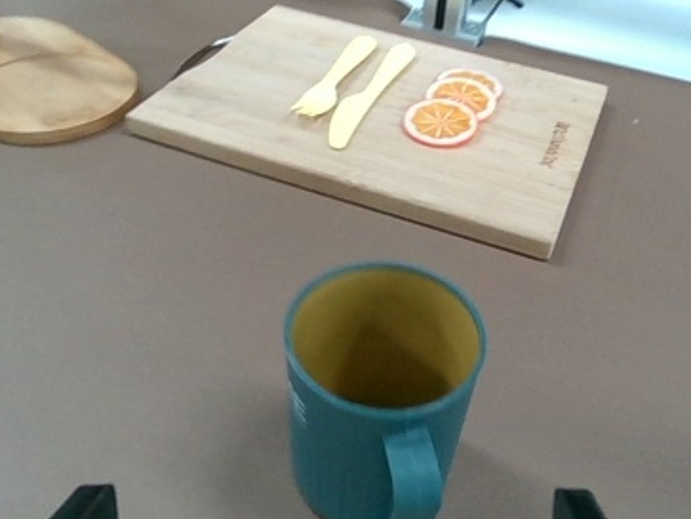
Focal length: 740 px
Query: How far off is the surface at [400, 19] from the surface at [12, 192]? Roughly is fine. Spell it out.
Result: forty-one centimetres
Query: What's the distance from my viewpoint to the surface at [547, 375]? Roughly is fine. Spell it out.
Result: forty-one centimetres
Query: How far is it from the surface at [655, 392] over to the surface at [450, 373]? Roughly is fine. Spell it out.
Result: fifteen centimetres
